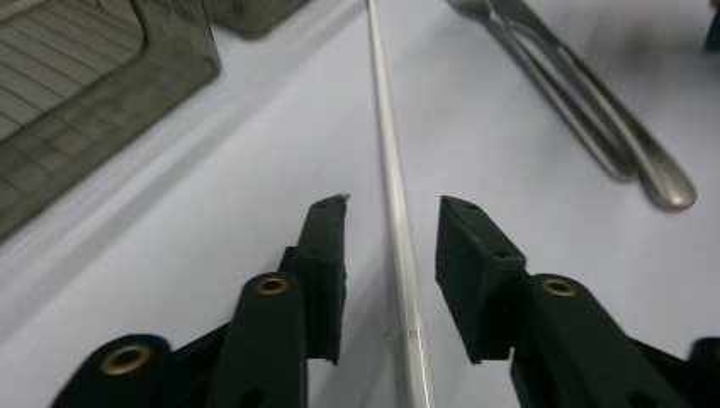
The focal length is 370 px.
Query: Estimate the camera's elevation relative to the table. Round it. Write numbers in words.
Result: Thirteen centimetres.
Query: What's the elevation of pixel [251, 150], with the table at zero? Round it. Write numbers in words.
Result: Zero centimetres.
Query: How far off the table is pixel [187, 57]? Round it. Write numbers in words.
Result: Two centimetres.
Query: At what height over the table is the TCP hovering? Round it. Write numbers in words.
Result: Three centimetres.
